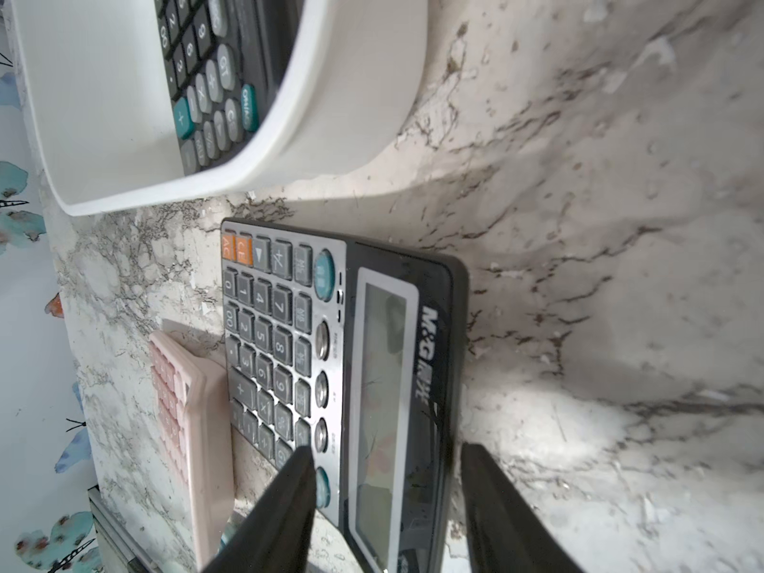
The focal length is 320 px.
Using the camera on the wrist, should the hand be nudged up or down to point right at the black calculator seen at (227, 40)? Answer in a sentence.
Answer:
To aim directly at the black calculator seen at (227, 40), the end effector must shift, in its own camera frame, up.
In the direction the gripper is pointing, how far off is the black calculator seen at (227, 40)? Answer in a sentence.
Answer:
The forward offset of the black calculator seen at (227, 40) from the gripper's fingertips along the gripper's axis is 9.4 centimetres.
How far apart sideways are the gripper tips and the black calculator seen at (227, 40), and in what direction? Answer in a sentence.
Answer:
The off-center distance of the black calculator seen at (227, 40) from the gripper centerline is 6.3 centimetres left.
